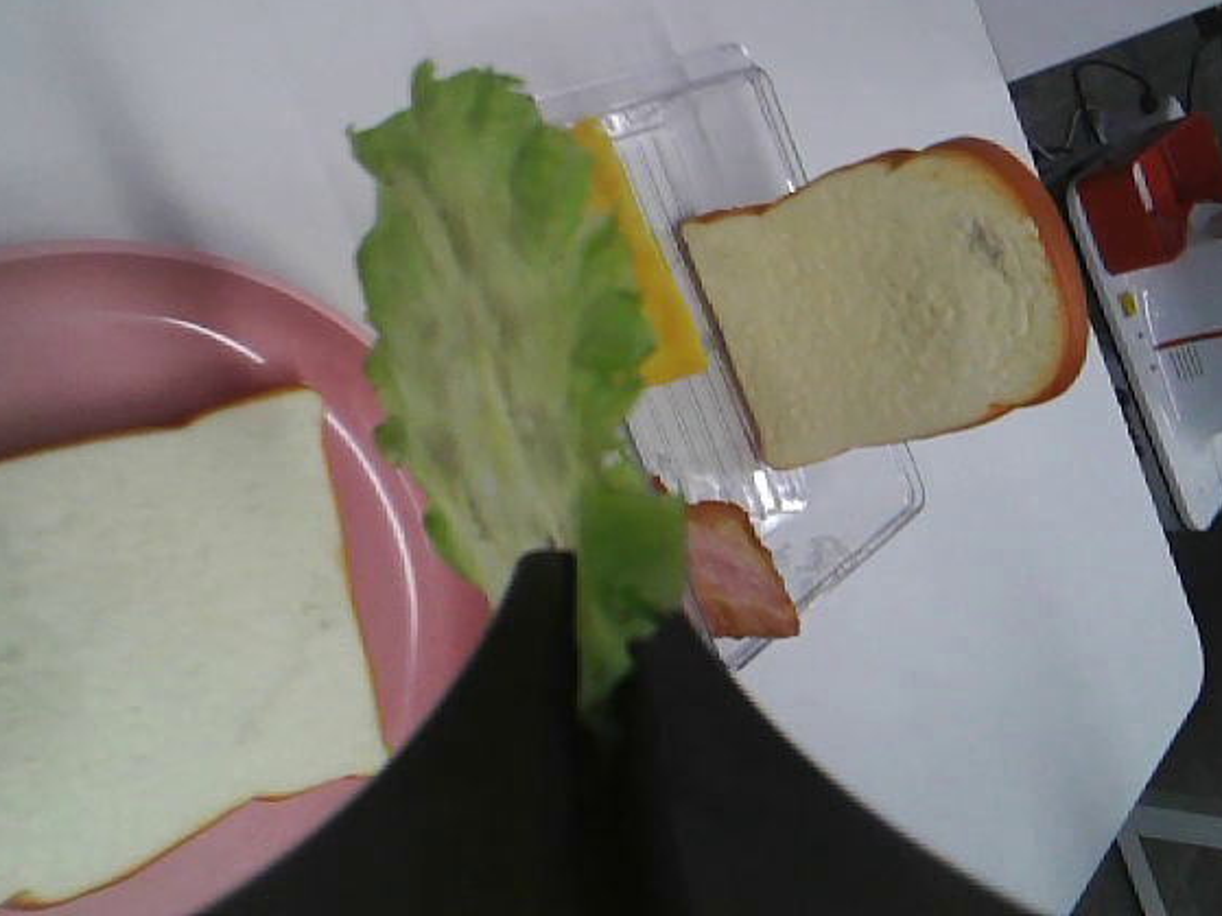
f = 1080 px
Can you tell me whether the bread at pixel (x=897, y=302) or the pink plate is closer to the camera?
the pink plate

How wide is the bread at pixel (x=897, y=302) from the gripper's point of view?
13.1 cm

